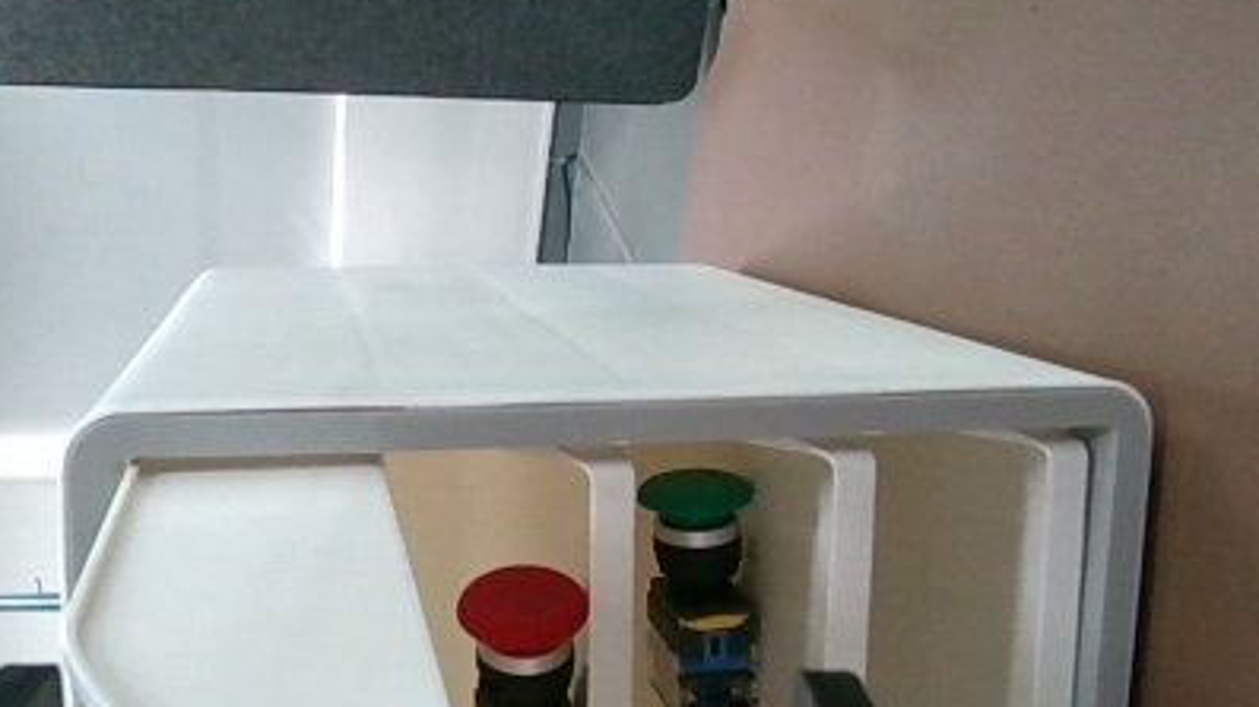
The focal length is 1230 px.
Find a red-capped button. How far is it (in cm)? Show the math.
Location: (524, 651)
Edges: (523, 565), (523, 657)
Size in the image = 657 - 565 = 92 px
Physical size ≈ 2.7 cm
Depth = focal length * physical size / size in the image = 1230 * 2.7 / 92 = 36.1 cm
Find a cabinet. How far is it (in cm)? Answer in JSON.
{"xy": [619, 369], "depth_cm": 35.3}
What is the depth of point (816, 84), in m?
0.586
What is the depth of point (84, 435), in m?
0.291
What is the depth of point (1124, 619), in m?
0.346
